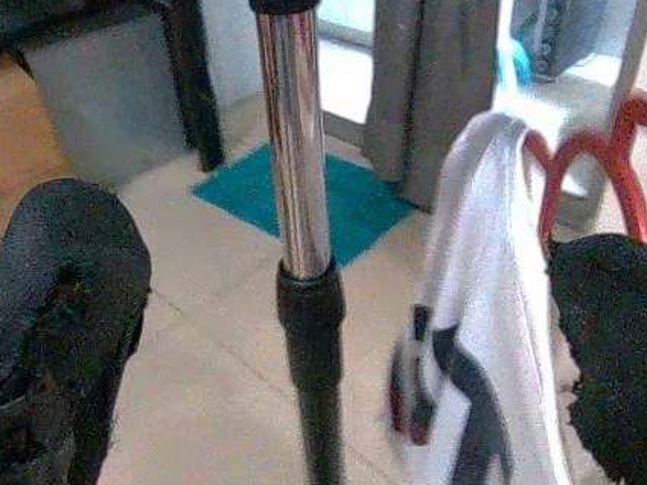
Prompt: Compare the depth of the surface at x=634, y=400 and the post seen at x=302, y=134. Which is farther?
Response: The post seen at x=302, y=134, I'd say.

